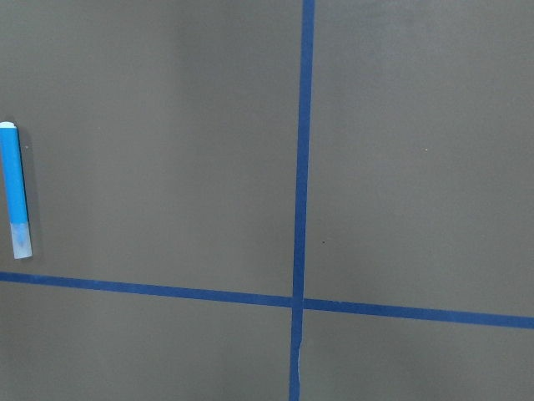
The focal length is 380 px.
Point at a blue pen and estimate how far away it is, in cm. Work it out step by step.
Position in the image: (13, 180)
Endpoints: (7, 122), (22, 257)
Span in pixels = √((22 - 7)² + (257 - 122)²) = 136 px
Actual span ≈ 13.4 cm
Distance = focal length · actual span / span in pixels = 380 · 13.4 / 136 = 37.4 cm
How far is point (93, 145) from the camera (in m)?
0.37
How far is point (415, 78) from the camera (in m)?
0.31
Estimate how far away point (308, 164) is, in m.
0.33
